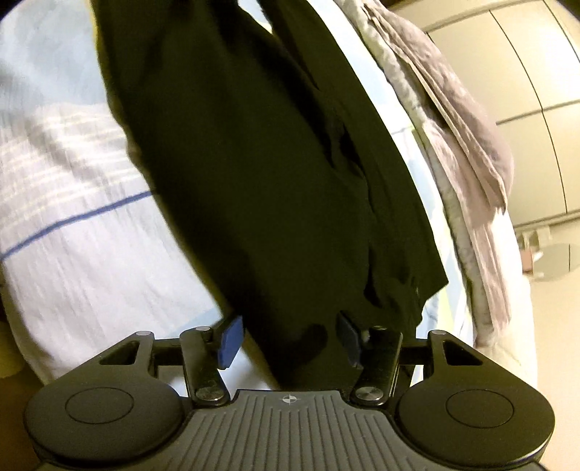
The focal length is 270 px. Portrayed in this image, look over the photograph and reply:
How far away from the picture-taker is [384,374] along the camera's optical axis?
64 mm

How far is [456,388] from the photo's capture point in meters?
0.05

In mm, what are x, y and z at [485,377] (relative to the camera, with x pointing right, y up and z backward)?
(56, -36, -51)

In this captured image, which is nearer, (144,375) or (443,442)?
(443,442)

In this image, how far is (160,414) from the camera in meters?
0.05

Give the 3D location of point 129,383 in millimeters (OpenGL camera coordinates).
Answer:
(-40, -35, -55)

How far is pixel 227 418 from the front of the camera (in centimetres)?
4.9

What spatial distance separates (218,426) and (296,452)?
0.057 ft

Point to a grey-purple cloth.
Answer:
(467, 120)

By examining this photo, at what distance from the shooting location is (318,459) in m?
0.04

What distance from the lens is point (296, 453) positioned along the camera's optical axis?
0.04 metres

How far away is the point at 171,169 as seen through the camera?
0.12 m

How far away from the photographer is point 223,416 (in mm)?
49

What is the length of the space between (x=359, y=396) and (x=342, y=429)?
0.01 meters

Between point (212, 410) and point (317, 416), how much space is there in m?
0.02
